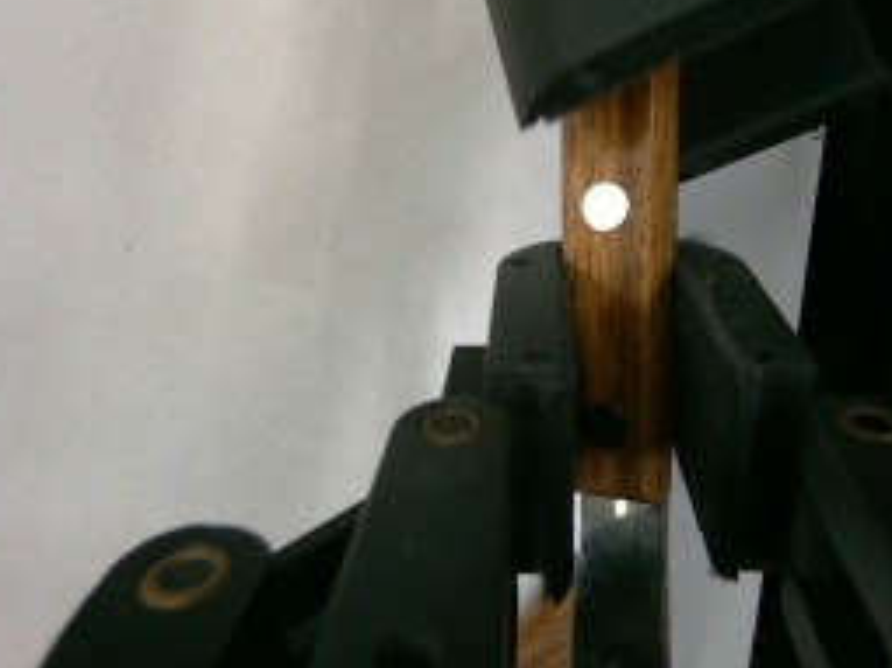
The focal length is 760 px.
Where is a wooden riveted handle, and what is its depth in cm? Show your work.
Position in the image: (620, 127)
Edge pixels: (571, 283), (669, 283)
Size in pixels = 669 - 571 = 98 px
Actual size ≈ 1.1 cm
Distance from the camera = focal length · actual size / size in pixels = 760 · 1.1 / 98 = 8.5 cm
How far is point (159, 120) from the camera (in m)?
0.15
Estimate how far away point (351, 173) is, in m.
0.16
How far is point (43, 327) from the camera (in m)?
0.15
